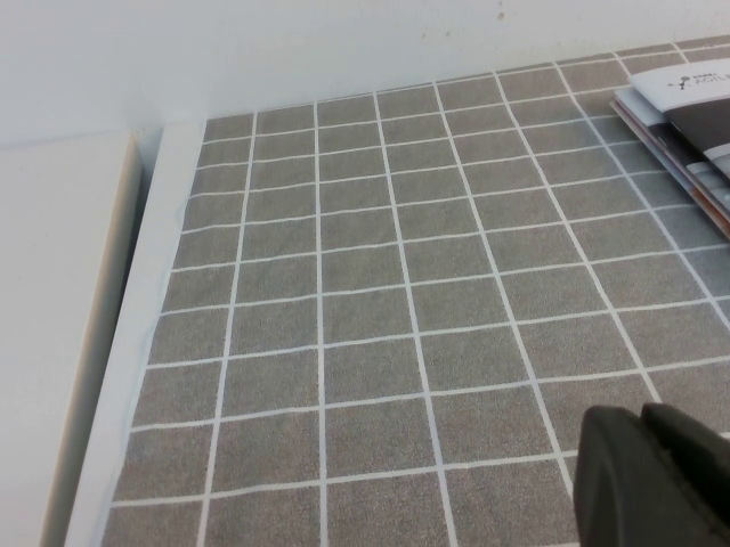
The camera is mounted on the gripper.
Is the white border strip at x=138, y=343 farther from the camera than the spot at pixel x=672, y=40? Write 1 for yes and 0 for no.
0

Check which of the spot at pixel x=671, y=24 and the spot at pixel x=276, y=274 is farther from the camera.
spot at pixel x=671, y=24

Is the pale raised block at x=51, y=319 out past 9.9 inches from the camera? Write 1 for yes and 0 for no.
1

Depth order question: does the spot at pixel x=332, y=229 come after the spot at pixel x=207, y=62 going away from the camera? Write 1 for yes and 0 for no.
0

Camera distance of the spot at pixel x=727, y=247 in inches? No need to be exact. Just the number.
16

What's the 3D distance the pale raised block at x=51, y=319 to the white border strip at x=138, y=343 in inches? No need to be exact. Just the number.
3

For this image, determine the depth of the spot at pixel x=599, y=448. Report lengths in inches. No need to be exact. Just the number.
4

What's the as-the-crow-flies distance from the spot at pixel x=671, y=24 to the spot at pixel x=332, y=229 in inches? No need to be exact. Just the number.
14

